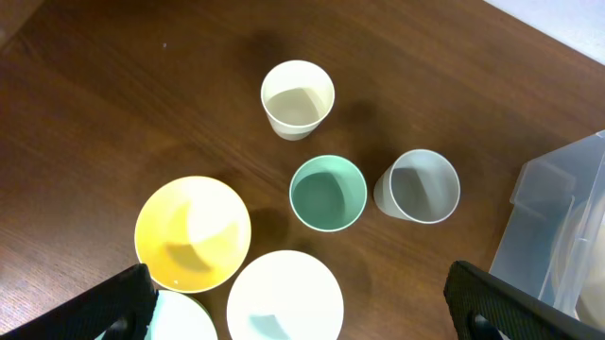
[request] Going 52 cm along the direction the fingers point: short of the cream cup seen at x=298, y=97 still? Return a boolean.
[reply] False
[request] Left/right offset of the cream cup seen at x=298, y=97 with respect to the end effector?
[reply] Left by 0.6 cm
